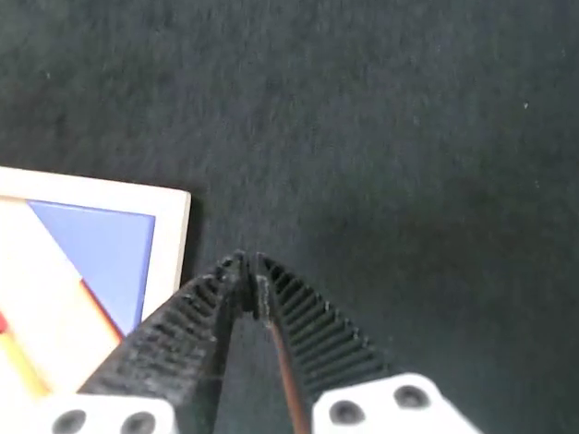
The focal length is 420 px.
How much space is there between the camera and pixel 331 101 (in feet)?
0.550

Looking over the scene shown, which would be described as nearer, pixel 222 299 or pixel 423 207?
pixel 222 299

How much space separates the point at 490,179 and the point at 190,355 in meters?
0.135

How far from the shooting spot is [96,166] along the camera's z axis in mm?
166

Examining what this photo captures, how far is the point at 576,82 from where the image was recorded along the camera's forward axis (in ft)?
0.555

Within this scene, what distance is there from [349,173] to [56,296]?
123 mm

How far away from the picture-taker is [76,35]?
168 mm

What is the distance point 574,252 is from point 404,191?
0.070 metres

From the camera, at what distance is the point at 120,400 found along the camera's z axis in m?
0.076

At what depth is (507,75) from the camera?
16.9 centimetres

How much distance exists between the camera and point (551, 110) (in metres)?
0.169

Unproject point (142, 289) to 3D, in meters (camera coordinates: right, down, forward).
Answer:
(-0.056, 0.028, 0.160)

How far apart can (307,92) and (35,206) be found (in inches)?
4.56

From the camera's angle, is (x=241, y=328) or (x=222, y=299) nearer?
(x=222, y=299)

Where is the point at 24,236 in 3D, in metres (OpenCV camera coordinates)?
(-0.103, 0.008, 0.162)

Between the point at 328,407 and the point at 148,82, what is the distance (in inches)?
5.57

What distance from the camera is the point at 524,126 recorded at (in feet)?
0.552

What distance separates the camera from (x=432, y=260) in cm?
16.6

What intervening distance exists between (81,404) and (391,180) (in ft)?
0.425

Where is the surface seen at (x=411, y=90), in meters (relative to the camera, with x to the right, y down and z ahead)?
(0.049, -0.051, 0.168)
